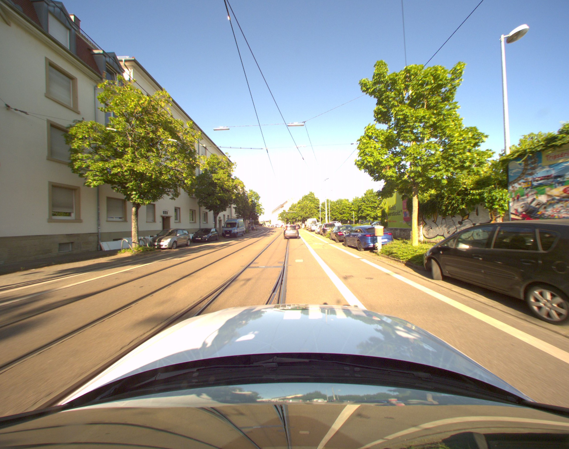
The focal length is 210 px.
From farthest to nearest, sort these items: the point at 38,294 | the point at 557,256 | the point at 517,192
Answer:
the point at 517,192
the point at 38,294
the point at 557,256

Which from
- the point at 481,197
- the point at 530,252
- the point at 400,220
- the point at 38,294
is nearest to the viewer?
the point at 530,252

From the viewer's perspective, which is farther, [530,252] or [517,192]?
[517,192]

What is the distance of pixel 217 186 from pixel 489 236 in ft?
78.2

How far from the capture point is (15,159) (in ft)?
31.4

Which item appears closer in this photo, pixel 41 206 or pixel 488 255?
pixel 488 255

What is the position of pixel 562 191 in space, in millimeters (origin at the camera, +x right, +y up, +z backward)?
(7676, 870, -5975)

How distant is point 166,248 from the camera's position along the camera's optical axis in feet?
49.7

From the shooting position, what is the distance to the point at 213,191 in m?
26.4

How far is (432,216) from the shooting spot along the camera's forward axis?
11442 mm

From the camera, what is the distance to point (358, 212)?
73447mm

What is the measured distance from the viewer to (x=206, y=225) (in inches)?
1211

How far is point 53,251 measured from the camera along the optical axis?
36.0 feet

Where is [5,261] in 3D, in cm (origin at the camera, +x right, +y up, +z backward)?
(-1208, -162, -908)

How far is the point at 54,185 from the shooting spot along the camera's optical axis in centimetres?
1109

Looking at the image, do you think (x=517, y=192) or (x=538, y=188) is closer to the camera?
(x=538, y=188)

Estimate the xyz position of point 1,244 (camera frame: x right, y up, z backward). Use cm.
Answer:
(-1211, -89, -899)

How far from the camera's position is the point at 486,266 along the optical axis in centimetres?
416

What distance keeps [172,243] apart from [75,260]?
5451mm

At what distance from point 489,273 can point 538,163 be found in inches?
207

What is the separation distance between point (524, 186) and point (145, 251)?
1785 centimetres

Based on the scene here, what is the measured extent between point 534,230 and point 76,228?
1838cm

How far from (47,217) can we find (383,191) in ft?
55.2
